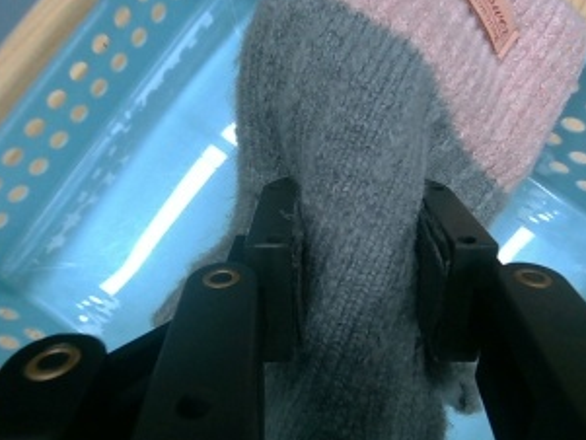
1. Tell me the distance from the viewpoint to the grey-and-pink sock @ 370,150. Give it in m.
0.083 m
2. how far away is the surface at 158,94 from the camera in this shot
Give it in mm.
224 mm
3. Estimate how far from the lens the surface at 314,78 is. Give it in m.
0.087 m
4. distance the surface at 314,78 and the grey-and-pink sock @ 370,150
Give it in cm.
1.9 cm
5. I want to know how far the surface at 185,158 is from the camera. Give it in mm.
220 mm
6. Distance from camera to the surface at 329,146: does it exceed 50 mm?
yes
